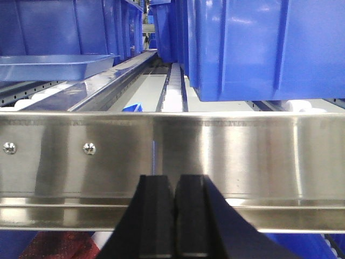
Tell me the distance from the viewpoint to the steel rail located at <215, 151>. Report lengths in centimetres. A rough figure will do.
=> Estimated at 19 centimetres.
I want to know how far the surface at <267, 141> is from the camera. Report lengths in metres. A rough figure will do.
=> About 0.20 metres.
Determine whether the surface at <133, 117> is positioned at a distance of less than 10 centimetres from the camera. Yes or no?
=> no
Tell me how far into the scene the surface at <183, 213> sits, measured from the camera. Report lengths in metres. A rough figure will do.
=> Roughly 0.09 metres from the viewpoint.
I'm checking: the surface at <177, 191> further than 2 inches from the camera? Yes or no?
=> yes
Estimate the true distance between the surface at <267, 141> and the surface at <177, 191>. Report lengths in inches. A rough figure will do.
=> Around 5 inches.
